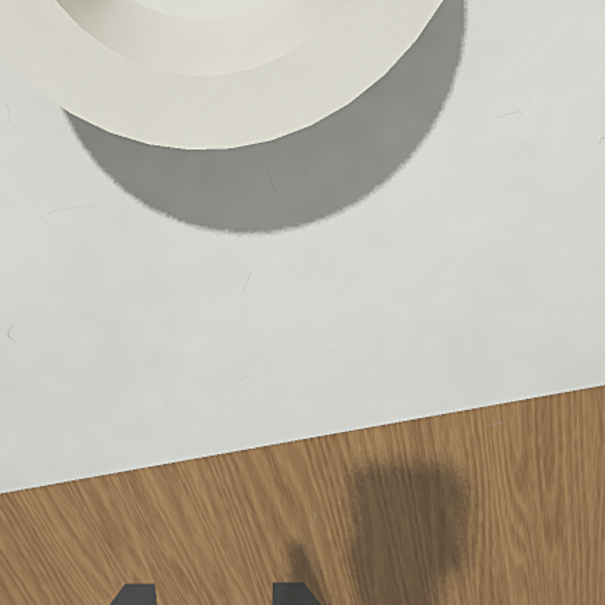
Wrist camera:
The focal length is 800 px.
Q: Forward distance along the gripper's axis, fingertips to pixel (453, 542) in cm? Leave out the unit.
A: 15.0
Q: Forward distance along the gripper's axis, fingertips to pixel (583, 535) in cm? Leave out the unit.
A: 15.0
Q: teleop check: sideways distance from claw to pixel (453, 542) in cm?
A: right 10.7
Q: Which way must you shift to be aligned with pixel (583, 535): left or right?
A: right
